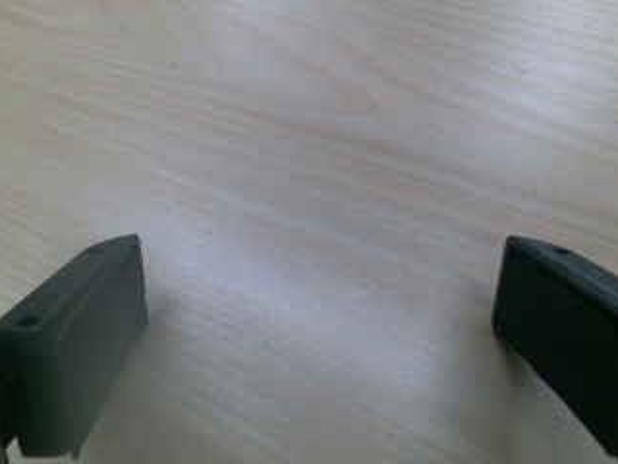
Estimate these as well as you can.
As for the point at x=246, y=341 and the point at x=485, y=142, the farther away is the point at x=485, y=142.
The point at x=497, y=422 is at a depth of 9.5 cm.
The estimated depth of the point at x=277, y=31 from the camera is 15.2 cm.
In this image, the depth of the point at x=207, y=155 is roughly 12.5 cm.
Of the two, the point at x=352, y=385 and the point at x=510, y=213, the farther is the point at x=510, y=213.
